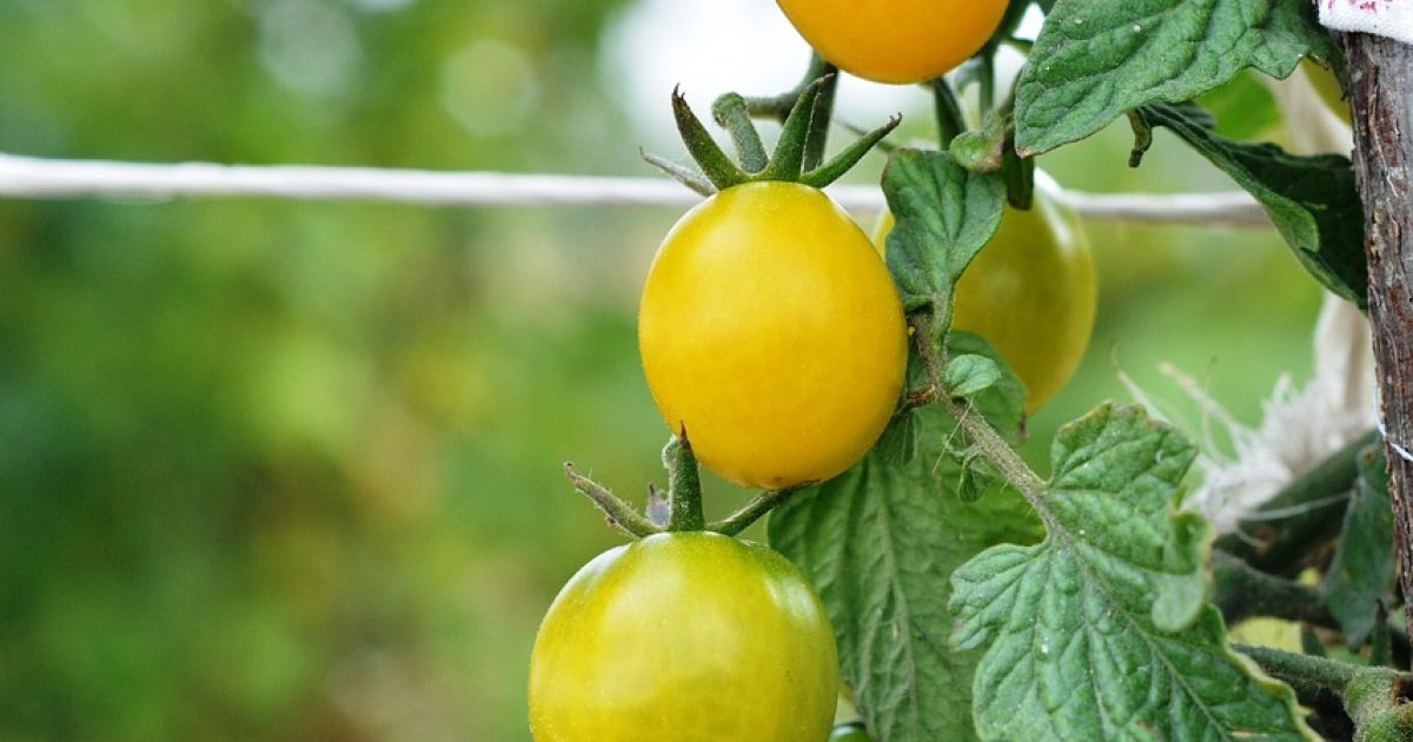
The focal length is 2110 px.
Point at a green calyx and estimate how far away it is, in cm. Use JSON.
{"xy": [754, 150], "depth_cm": 25.1}
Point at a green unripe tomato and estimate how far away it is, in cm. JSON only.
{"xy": [1030, 296], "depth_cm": 28.6}
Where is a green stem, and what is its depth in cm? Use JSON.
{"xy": [977, 424], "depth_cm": 24.0}
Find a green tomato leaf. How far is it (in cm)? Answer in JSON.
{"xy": [1288, 198], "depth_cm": 26.2}
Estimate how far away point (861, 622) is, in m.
0.274
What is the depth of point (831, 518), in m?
0.274
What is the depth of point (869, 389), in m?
0.239
